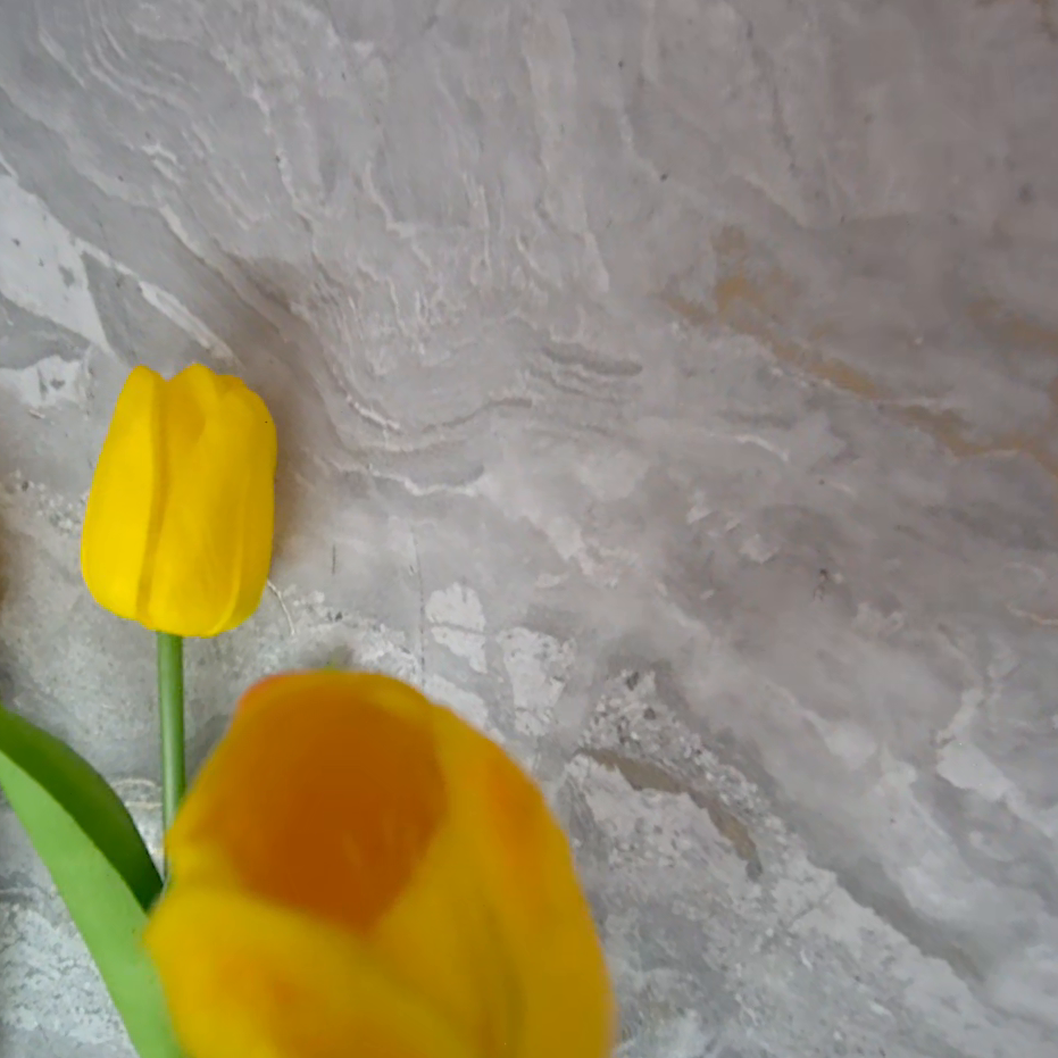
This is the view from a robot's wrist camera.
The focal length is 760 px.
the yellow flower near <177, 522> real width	30 millimeters
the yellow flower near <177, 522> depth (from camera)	127 millimeters
